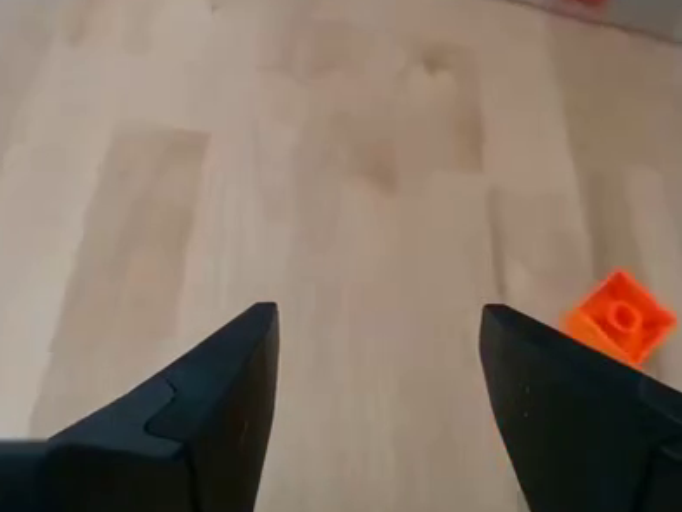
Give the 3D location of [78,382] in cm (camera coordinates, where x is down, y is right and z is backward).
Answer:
(5.0, -10.3, -21.9)

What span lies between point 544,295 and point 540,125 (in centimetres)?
10.1

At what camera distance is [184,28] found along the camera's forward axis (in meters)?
0.31

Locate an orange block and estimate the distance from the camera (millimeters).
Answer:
(620, 320), 236 millimeters

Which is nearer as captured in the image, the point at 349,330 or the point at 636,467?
the point at 636,467

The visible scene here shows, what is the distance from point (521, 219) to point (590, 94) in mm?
101

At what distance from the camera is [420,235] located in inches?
10.46

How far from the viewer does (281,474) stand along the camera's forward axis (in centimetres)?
21.3

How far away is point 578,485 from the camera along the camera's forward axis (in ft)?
0.24

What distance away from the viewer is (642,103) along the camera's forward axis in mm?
319

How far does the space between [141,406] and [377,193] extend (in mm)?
216

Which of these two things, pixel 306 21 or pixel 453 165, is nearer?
pixel 453 165

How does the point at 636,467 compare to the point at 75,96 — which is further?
the point at 75,96

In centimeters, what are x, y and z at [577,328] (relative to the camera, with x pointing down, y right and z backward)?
(3.0, 9.7, -23.5)

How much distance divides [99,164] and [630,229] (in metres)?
0.26

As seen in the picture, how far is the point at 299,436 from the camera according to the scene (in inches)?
8.64

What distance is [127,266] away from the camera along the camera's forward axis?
0.799 feet

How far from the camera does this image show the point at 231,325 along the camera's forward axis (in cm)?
9.5
